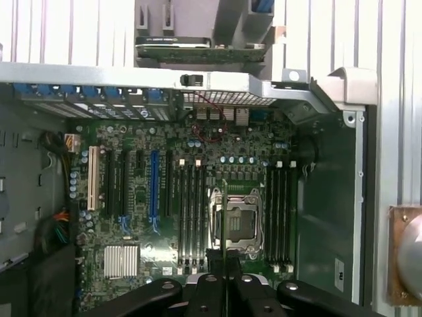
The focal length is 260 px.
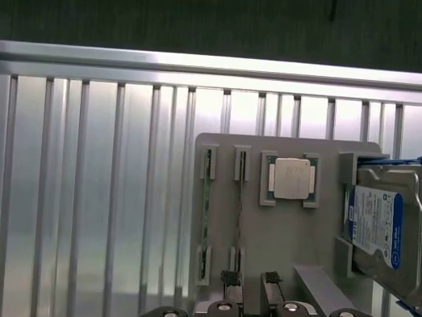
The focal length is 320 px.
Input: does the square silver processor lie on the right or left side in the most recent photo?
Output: right
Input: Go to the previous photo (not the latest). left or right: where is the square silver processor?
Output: left
